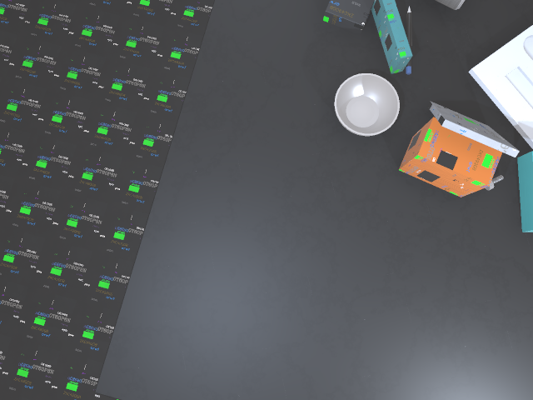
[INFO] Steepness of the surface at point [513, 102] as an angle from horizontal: 0 degrees
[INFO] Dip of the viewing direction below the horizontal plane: 81 degrees
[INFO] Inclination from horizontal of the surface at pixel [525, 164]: 90 degrees
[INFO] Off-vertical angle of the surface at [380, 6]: 2 degrees
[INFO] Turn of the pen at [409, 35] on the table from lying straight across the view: 87 degrees
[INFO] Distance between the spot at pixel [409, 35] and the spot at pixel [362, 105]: 14.9 cm
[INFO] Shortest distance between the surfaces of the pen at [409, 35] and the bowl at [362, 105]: 5.8 cm
